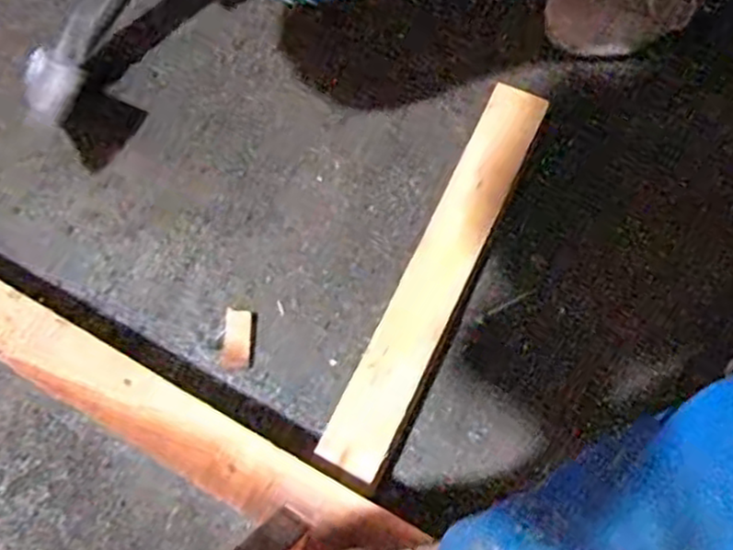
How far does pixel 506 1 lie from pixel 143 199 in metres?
0.33

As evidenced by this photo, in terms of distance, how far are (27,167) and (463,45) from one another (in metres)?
0.37

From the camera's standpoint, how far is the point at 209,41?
644 mm

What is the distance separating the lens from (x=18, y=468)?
21.74 inches

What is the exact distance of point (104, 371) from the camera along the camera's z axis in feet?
1.54

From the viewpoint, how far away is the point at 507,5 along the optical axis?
0.55 metres

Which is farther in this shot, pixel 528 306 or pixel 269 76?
pixel 269 76

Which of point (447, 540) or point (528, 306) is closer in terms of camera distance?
point (447, 540)

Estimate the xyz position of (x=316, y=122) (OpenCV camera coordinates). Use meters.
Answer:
(-0.040, -0.125, 0.609)

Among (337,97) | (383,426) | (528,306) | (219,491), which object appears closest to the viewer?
(219,491)

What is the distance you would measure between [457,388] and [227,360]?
0.571ft

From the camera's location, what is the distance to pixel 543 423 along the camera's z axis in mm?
524

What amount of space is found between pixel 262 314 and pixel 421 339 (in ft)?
0.46

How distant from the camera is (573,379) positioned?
0.53 metres

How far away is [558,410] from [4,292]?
385mm

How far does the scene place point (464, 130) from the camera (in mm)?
584

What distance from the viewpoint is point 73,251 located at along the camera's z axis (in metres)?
0.60

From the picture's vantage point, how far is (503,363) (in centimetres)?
54.4

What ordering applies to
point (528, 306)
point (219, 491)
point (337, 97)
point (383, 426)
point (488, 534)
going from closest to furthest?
point (488, 534) → point (219, 491) → point (383, 426) → point (528, 306) → point (337, 97)

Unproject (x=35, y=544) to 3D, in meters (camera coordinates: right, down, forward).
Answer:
(-0.230, 0.188, 0.533)

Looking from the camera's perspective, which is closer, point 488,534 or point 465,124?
point 488,534

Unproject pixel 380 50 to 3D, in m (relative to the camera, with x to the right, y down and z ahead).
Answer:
(0.012, -0.185, 0.606)
